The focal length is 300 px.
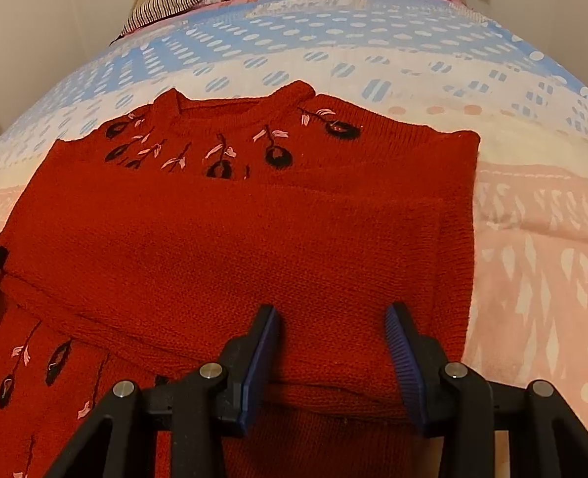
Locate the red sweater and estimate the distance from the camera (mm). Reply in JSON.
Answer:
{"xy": [238, 259], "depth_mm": 131}

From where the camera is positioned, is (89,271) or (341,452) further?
(89,271)

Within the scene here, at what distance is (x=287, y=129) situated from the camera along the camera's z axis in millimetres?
217

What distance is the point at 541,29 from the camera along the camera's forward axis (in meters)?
0.94

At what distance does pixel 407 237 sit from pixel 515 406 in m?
0.08

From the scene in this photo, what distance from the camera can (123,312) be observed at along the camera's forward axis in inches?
4.98

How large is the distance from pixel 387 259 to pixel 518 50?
0.53 metres

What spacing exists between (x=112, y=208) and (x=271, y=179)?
104 millimetres

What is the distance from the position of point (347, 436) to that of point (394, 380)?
0.03 metres

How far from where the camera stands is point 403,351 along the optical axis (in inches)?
3.36

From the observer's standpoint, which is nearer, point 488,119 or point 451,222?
point 451,222

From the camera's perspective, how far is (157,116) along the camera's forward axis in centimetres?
26.5

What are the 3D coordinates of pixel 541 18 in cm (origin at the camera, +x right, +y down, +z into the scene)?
(129.8, -122.1, 88.8)

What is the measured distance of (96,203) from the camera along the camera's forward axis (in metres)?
0.17

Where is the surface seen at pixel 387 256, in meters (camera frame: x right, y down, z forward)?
(0.038, 0.007, 0.122)

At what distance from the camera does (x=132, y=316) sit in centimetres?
12.5

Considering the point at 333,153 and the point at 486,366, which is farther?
the point at 333,153

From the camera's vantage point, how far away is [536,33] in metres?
0.98
